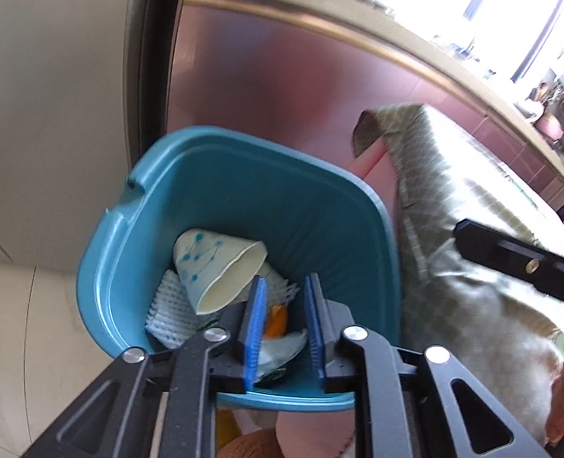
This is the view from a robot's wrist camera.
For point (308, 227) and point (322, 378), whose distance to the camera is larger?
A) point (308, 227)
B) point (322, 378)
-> A
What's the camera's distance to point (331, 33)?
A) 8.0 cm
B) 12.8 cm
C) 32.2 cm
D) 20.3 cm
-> C
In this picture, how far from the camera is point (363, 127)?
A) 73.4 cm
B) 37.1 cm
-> B
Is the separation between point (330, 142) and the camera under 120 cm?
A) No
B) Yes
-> B
